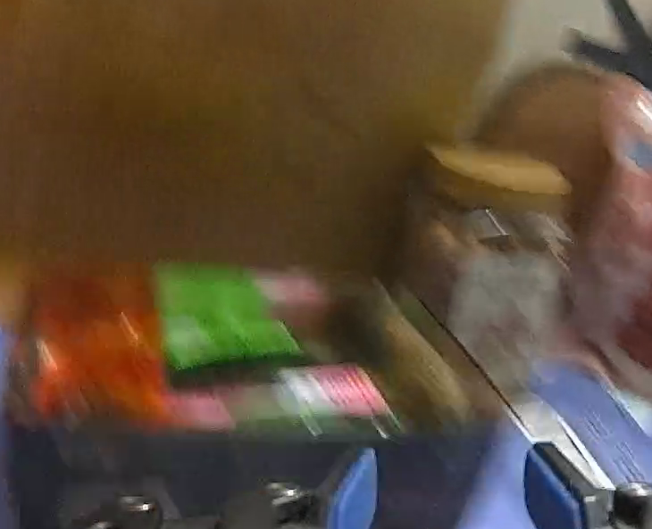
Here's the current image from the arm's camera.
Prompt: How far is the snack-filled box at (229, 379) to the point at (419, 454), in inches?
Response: 3.3 in

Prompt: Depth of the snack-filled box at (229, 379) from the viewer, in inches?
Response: 10.8 in

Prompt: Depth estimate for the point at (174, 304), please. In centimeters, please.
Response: 31.3 cm

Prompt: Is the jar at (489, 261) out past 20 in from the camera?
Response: no

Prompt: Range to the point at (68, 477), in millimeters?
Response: 214 mm

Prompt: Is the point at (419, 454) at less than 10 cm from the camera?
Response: no

